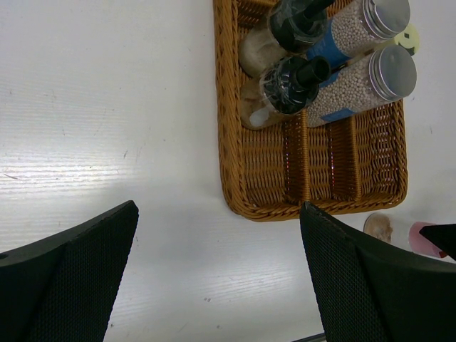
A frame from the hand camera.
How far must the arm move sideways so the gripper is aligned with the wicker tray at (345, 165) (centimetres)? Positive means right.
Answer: 17.7
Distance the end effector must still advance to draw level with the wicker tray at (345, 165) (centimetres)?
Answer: 18.7
